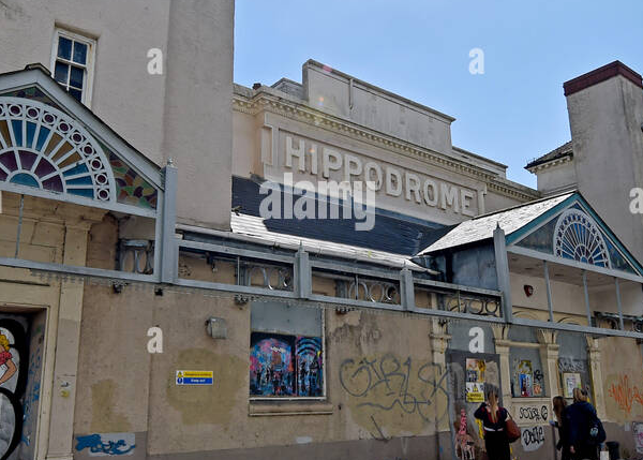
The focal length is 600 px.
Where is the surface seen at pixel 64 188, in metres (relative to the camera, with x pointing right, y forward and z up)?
(-3.26, 7.59, 0.51)

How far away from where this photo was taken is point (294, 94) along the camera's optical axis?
17.6m

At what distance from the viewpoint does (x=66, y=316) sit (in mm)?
8921

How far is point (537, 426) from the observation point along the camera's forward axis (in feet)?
50.5

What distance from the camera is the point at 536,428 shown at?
15.4m

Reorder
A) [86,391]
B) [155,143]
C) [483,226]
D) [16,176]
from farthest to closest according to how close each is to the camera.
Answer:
[483,226]
[155,143]
[86,391]
[16,176]

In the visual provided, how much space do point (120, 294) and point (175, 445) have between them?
258 centimetres

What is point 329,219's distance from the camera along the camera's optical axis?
48.3 feet

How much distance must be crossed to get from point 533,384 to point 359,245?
255 inches

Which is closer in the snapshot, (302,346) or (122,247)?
(122,247)

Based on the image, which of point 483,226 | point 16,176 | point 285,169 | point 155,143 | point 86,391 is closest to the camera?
point 16,176

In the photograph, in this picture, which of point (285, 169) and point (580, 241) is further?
point (285, 169)

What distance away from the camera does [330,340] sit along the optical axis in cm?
1197

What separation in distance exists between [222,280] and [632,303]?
41.9 ft

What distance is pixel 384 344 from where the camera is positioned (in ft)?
41.8

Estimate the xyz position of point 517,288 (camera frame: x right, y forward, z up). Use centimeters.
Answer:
(518, 1578, -159)

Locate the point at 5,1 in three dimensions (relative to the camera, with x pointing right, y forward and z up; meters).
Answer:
(-5.06, 9.68, 3.64)

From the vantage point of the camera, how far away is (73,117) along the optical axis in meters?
7.71

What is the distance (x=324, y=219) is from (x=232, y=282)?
4.35 m

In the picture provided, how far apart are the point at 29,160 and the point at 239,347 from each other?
487 centimetres

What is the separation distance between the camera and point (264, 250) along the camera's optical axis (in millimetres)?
10455

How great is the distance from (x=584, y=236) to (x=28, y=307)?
11.2 meters

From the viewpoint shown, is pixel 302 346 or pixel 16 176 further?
pixel 302 346
